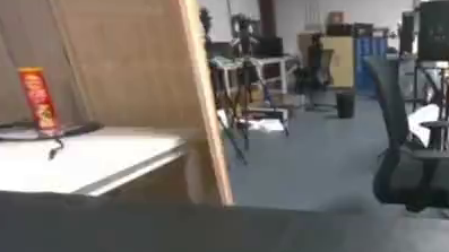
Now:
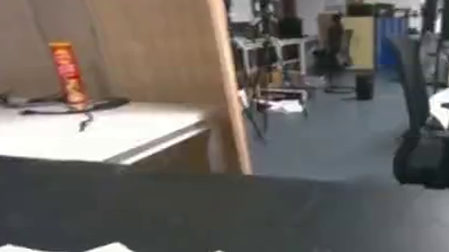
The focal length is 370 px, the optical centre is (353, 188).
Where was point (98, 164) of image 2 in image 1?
[65, 196]
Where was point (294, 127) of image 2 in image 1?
[275, 146]
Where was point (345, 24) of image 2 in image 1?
[325, 44]
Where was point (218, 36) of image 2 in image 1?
[195, 62]
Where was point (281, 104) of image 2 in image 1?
[261, 123]
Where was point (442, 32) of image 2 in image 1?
[419, 52]
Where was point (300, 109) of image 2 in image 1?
[281, 127]
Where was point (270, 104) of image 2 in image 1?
[251, 123]
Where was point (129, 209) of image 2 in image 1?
[97, 245]
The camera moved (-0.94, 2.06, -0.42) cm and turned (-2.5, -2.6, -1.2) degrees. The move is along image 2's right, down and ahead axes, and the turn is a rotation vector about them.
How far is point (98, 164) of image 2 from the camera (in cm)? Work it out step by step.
Same point in image 1: (65, 196)
Lens distortion: too large to triangulate
Depth by eye: about 75.2 cm
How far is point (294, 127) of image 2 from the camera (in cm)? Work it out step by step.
Same point in image 1: (275, 146)
Lens distortion: small
With the camera's turn undone = (275, 146) rotated by (2.5, 2.6, 1.2) degrees = (293, 129)
Shift in y = 129 - 127 = 2 px, too small to triangulate
Depth by eye: about 410.9 cm
